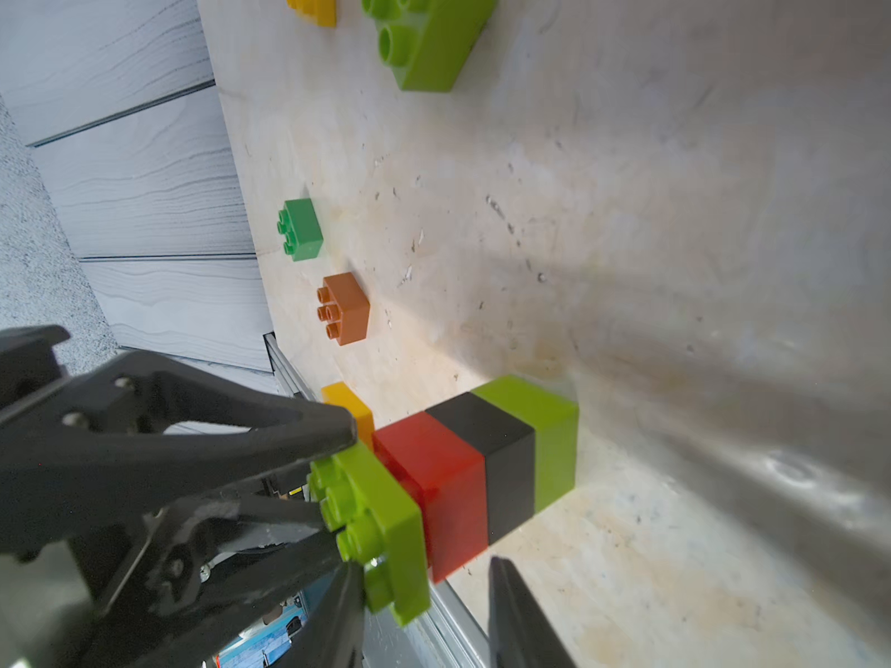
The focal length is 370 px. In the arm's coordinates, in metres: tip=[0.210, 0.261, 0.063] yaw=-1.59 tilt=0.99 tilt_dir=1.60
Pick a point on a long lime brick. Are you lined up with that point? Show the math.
Long lime brick: at (393, 521)
Where the gripper would land if lowered vertically: (435, 566)
Gap right in the image ~ -0.002 m
Gap up in the image ~ 0.020 m
Image right, in the arm's axes = (cos(yaw), sin(yaw)) = (cos(-1.59), sin(-1.59)) = (-0.019, -1.000)
Image up, in the arm's axes = (-sin(yaw), cos(yaw)) = (1.000, -0.019)
Move = gap right * image right + gap up * image up = -0.002 * (-0.019, -1.000) + 0.020 * (1.000, -0.019) = (0.020, 0.002) m
Target = tip + move = (0.210, 0.261) + (0.020, 0.002) = (0.230, 0.263) m
Distance to move = sqrt(0.020**2 + 0.002**2) = 0.02010 m
Lined up (within 0.02 m)? 0.02010 >= 0.02, so no
